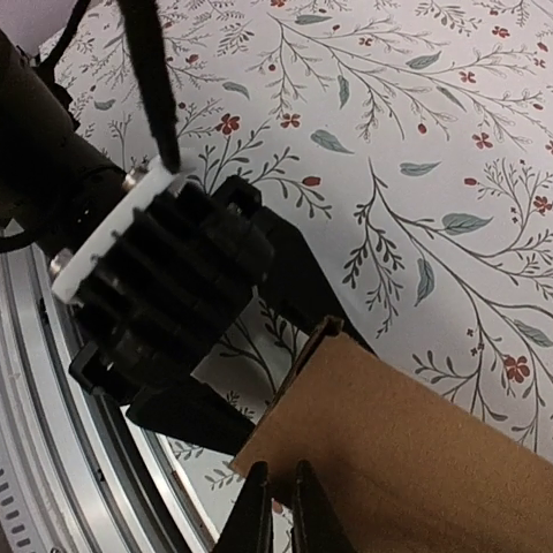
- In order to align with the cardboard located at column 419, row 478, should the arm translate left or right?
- Right
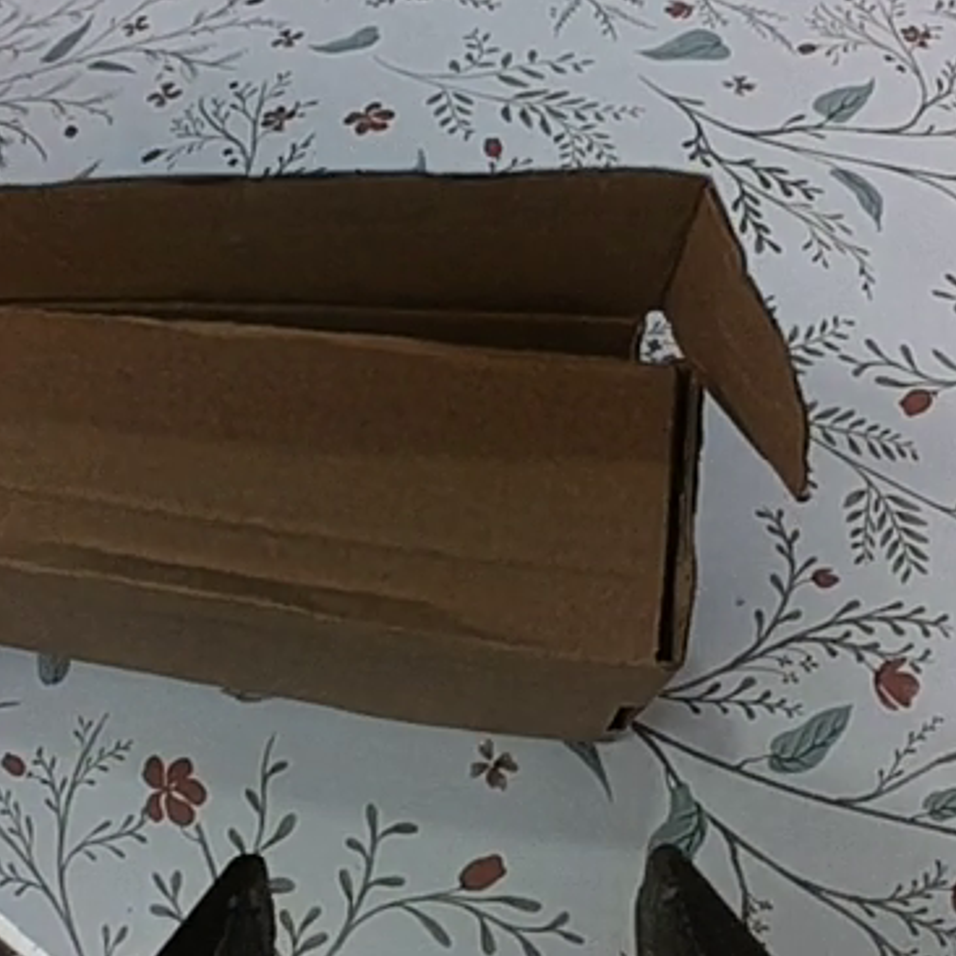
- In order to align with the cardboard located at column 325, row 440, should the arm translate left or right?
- Left
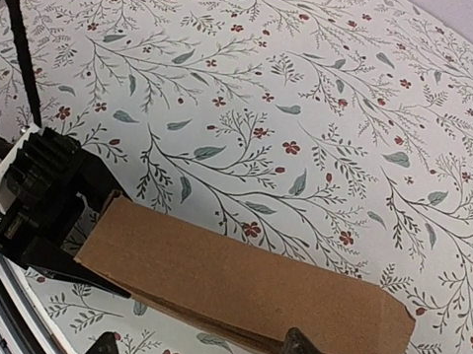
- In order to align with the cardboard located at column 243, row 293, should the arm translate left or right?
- Right
